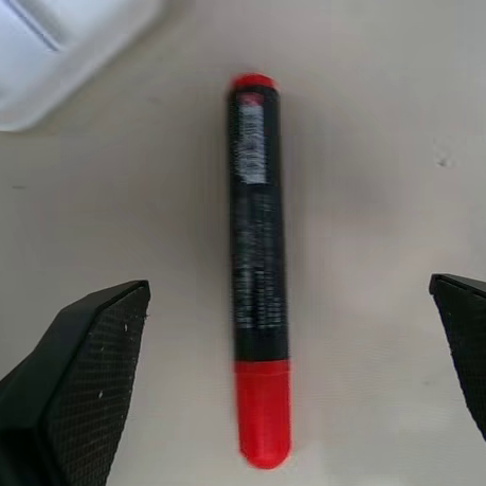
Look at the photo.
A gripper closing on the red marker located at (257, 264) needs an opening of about 0.7 inches.
